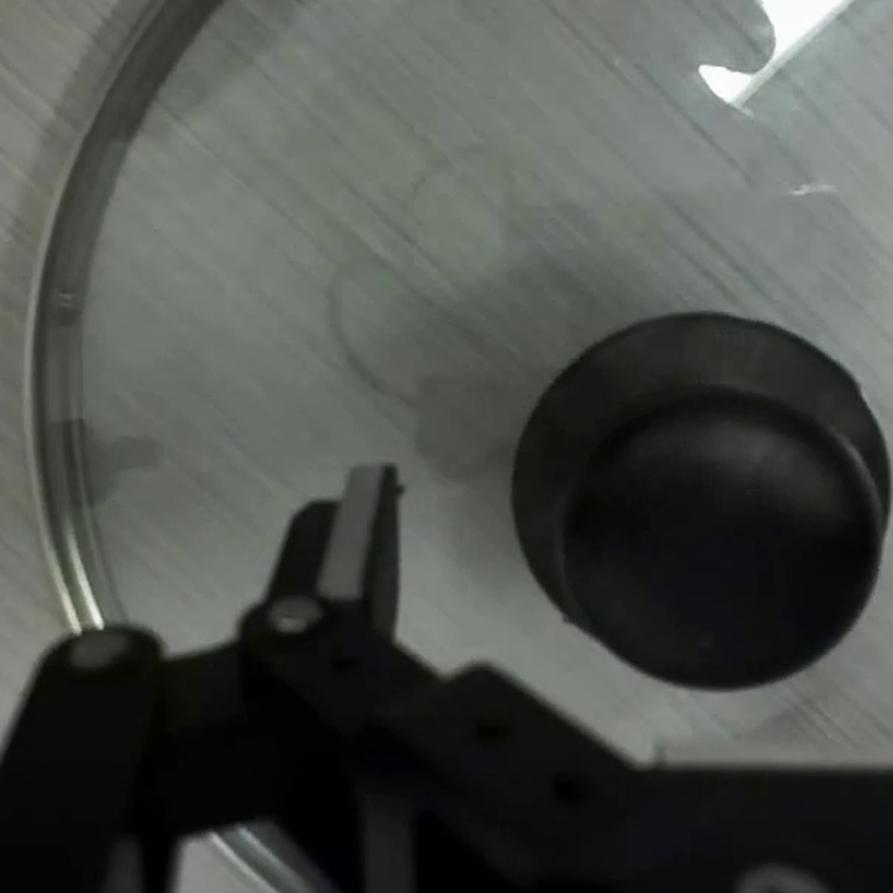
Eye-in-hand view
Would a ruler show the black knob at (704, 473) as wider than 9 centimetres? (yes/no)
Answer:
no
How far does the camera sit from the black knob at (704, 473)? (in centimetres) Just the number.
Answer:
15.6
